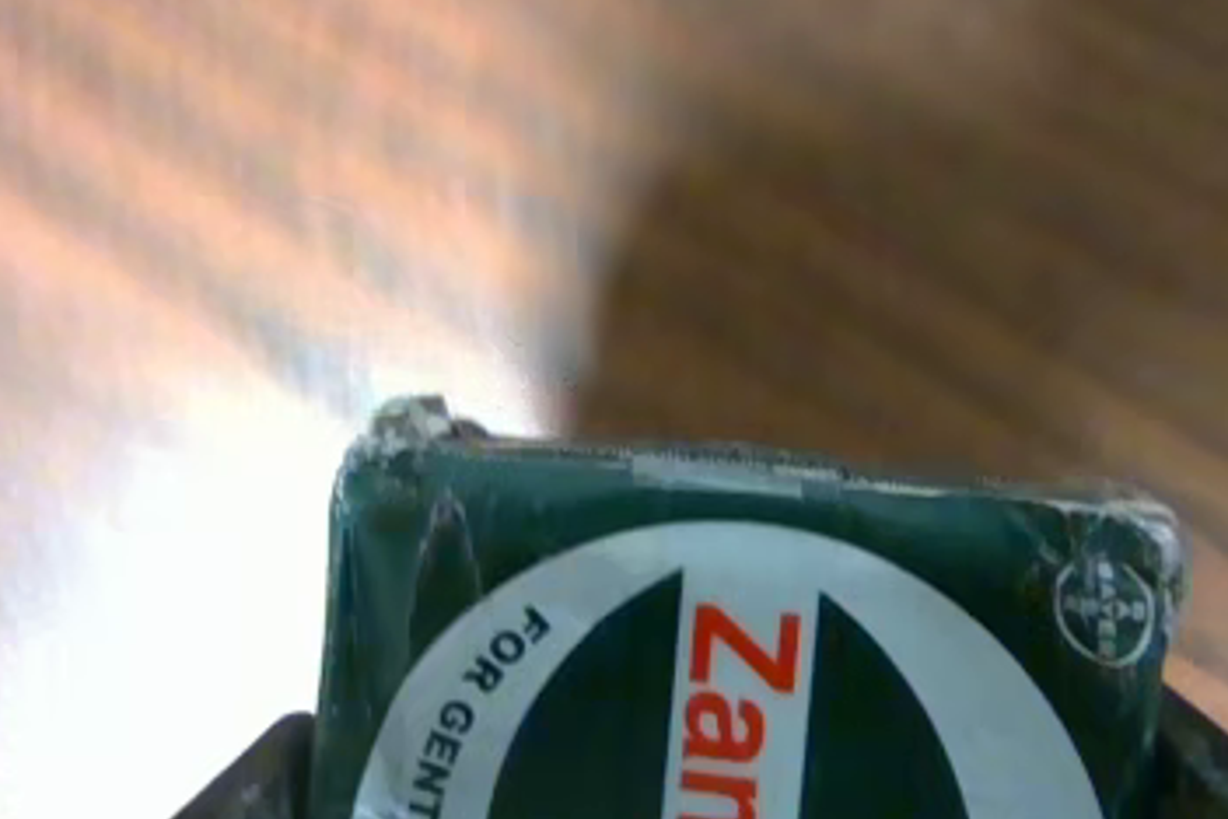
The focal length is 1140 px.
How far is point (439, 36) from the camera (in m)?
0.133
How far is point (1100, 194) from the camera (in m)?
0.135
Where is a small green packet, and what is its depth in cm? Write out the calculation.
Pixel: (739, 705)
Endpoints: (319, 698), (1153, 763)
Span in pixels = sqrt((1153 - 319)^2 + (763 - 698)^2) = 837 px
True span ≈ 5.7 cm
Distance = focal length * true span / span in pixels = 1140 * 5.7 / 837 = 7.8 cm
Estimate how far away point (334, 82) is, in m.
0.134
